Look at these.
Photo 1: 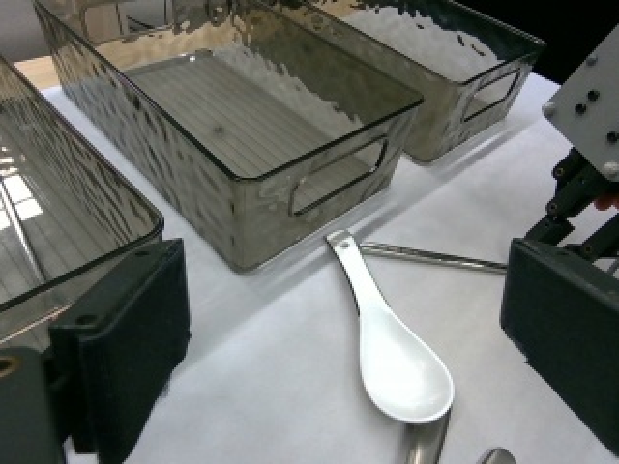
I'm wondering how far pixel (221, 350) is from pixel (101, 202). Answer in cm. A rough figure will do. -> 10 cm.
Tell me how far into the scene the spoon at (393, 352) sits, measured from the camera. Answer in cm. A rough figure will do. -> 23 cm.
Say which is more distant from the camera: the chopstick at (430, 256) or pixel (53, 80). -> Pixel (53, 80).
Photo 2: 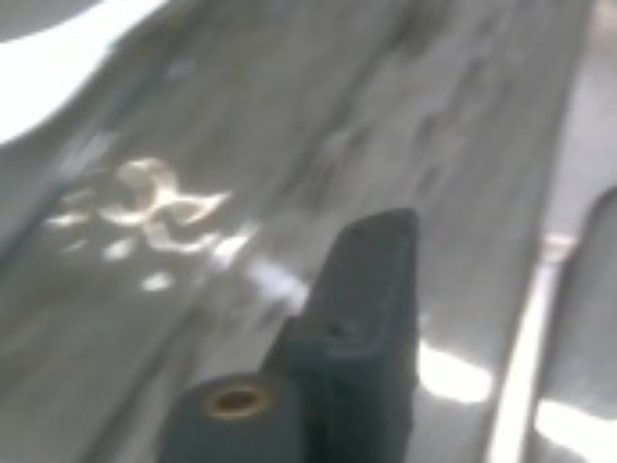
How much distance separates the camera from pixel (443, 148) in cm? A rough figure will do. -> 21 cm.
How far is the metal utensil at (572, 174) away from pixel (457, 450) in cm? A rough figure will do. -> 8 cm.
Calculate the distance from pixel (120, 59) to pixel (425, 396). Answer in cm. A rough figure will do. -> 15 cm.
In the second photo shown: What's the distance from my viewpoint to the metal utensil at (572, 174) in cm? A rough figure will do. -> 21 cm.
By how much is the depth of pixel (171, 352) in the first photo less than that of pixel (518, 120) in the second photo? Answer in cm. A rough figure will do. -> 14 cm.
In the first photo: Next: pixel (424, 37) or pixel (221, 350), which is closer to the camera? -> Pixel (221, 350).
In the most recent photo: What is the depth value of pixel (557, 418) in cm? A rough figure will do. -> 19 cm.
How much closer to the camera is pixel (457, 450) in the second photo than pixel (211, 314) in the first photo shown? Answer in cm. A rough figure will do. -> 4 cm.
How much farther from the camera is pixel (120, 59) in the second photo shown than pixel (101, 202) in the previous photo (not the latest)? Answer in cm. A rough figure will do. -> 4 cm.
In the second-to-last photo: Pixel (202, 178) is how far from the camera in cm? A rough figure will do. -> 23 cm.
